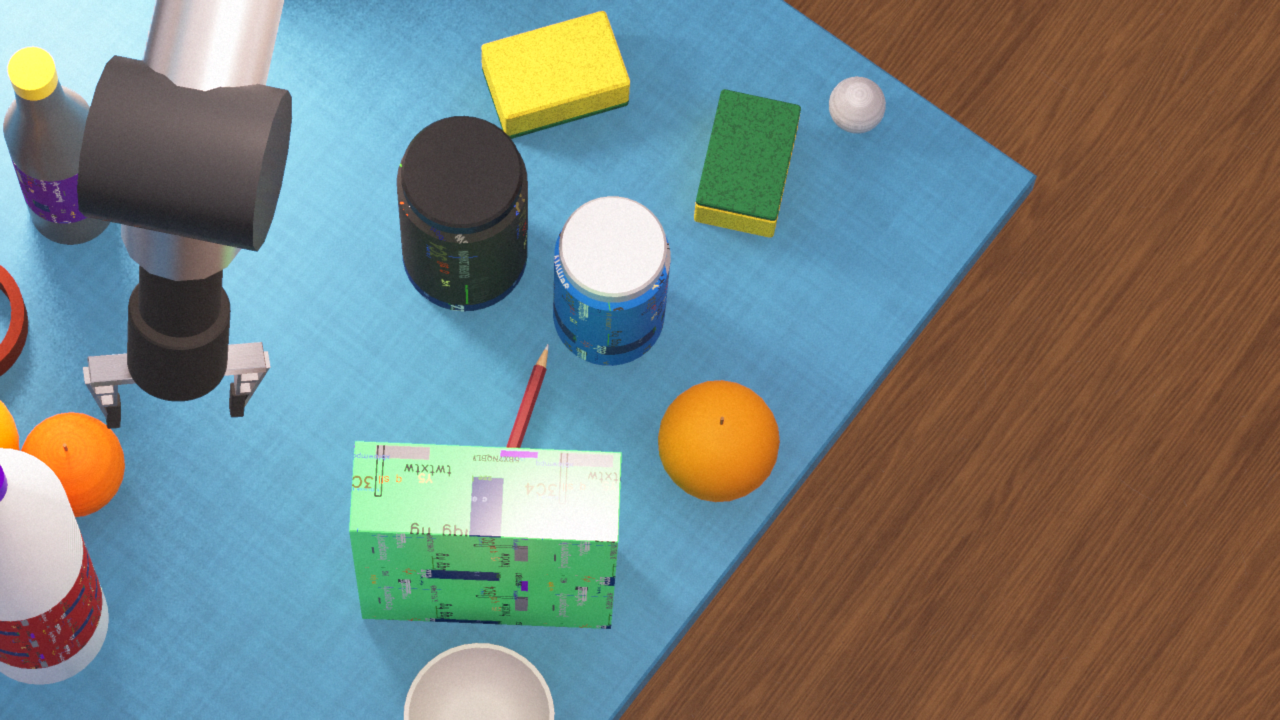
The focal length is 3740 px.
Q: Depth estimate for the box at [485, 534], please. (Unit: m) Digits only.
A: 2.31
Q: Depth estimate for the bottle at [48, 147], please. (Unit: m) Digits only.
A: 2.44
Q: Depth estimate for point [746, 109], please. (Unit: m) Digits only.
A: 2.59
Q: Depth estimate for the jar at [463, 213], please. (Unit: m) Digits only.
A: 2.44
Q: Depth estimate for the sponge at [555, 74], please. (Unit: m) Digits only.
A: 2.60
Q: Depth estimate for point [91, 432], please. (Unit: m) Digits only.
A: 2.48
Q: Guess how far point [18, 155] is from the lens. (Unit: m) Digits only.
A: 2.45
